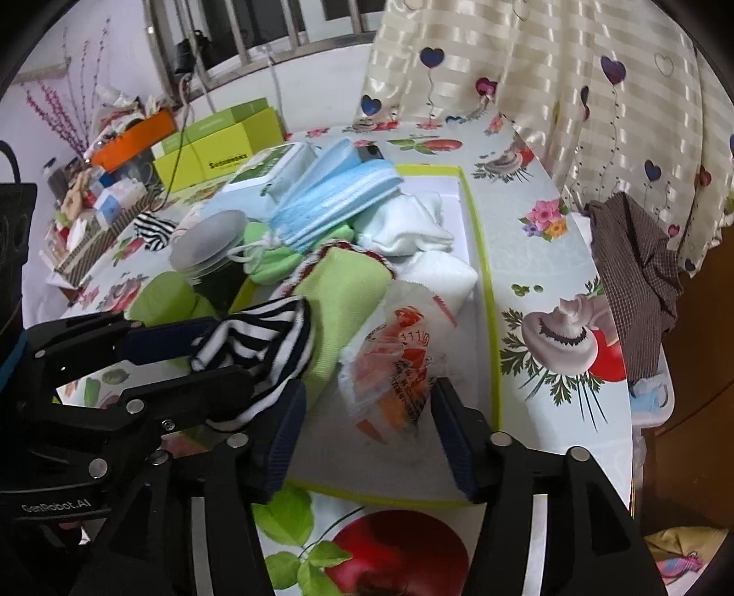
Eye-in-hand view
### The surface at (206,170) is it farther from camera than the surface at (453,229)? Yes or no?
yes

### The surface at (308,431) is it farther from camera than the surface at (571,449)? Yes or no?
yes

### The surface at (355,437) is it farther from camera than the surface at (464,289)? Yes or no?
no

